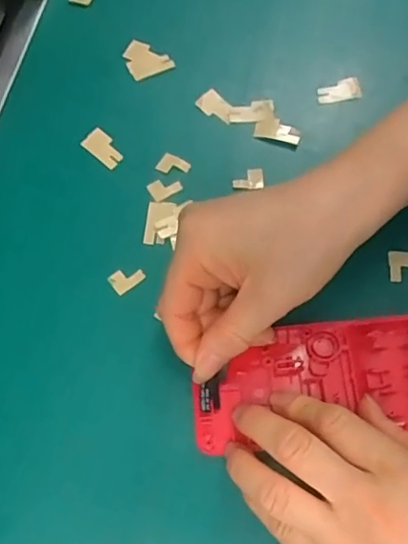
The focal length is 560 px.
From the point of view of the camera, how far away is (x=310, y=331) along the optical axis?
29.4cm

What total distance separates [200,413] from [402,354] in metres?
0.11

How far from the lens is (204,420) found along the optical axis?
27.3 centimetres

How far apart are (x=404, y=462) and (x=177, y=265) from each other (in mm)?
128

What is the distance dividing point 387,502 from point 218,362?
0.312 ft

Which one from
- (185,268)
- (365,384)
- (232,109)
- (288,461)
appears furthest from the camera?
(232,109)

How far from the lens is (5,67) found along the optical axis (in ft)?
1.23

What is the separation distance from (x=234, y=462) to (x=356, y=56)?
1.087ft

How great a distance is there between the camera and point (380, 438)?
0.770 ft

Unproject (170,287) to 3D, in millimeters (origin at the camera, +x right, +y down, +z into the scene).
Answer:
(-16, 8, 264)

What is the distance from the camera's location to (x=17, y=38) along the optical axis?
38.5cm

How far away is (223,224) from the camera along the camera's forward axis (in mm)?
254

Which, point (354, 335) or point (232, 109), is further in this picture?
point (232, 109)

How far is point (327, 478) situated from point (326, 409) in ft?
0.12

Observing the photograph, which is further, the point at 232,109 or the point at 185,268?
the point at 232,109

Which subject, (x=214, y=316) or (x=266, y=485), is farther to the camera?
(x=214, y=316)

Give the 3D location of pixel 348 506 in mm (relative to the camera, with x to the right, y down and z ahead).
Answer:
(57, 93, 217)

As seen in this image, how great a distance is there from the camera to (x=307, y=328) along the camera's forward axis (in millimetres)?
294

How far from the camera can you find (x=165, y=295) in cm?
26.6

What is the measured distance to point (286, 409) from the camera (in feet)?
0.87

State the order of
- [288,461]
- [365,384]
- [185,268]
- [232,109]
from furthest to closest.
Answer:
[232,109] > [365,384] > [185,268] > [288,461]

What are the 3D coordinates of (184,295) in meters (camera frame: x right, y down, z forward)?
(-0.009, 0.012, 0.259)

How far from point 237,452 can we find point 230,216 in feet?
0.35
